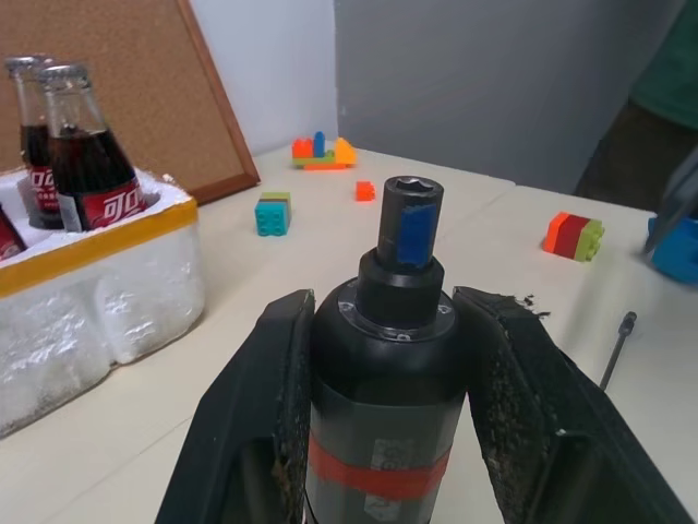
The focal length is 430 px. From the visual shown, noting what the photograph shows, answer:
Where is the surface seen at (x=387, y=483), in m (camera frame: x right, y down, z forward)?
(0.008, 0.046, 0.089)

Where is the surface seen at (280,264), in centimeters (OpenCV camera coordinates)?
(-6.6, 0.1, 40.9)

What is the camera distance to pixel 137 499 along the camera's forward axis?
0.209m

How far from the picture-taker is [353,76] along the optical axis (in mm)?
815

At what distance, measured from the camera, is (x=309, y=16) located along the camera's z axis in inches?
29.27

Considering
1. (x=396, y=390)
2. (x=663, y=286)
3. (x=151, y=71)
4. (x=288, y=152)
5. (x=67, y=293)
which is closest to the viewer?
(x=396, y=390)

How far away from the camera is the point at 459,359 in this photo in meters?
0.083

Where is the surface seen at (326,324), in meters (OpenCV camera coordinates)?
(-0.005, 0.012, 0.085)

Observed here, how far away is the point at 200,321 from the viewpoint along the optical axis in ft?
1.098

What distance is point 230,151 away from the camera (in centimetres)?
57.4

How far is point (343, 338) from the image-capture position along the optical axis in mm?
82

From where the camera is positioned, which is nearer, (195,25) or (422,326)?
(422,326)

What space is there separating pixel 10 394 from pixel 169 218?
0.130 meters

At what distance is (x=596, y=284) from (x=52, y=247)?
39.5cm

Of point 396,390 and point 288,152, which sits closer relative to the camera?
point 396,390

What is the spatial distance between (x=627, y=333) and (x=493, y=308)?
280 mm

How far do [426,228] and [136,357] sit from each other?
0.906ft

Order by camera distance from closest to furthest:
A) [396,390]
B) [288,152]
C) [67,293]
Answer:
[396,390], [67,293], [288,152]

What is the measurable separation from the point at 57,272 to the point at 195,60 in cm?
41.4

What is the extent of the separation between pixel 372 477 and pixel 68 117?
25.9 cm

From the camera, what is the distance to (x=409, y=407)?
0.080 m

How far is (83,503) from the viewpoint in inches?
8.18

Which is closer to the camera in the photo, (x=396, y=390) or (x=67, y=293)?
(x=396, y=390)
